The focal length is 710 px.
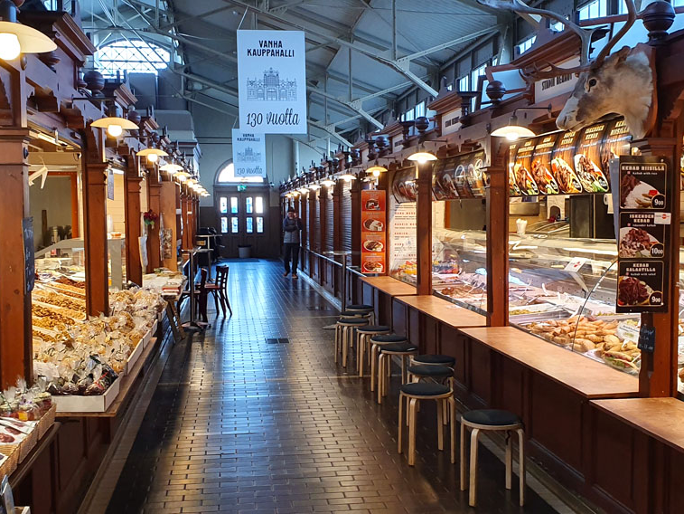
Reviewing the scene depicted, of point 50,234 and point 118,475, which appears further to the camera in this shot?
point 50,234

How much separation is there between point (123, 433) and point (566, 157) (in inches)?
174

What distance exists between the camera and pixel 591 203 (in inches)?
328

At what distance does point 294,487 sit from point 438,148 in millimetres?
4130

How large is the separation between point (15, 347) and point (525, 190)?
415 cm

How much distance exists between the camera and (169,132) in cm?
2225

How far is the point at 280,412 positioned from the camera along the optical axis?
6916 millimetres

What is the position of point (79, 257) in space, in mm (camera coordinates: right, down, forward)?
(-4080, 7, 11015)

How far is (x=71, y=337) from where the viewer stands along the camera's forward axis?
18.4 feet

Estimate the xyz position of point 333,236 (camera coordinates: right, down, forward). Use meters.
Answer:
(-0.18, -0.46, 16.02)

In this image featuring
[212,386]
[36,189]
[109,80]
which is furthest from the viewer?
[36,189]

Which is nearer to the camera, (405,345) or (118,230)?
(405,345)

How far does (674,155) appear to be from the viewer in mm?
3914

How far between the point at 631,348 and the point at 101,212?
4.71 meters

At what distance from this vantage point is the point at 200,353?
32.3ft

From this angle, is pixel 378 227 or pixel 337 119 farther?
pixel 337 119

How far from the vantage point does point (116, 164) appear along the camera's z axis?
329 inches

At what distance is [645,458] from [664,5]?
98.0 inches

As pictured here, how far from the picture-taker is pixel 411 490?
490 cm

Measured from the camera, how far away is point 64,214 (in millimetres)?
14076

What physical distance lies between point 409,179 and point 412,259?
1650 mm

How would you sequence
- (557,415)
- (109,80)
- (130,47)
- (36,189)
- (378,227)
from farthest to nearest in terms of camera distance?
(130,47) → (36,189) → (378,227) → (109,80) → (557,415)

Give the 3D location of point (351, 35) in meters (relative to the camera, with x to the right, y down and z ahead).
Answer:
(0.19, -4.55, 14.53)
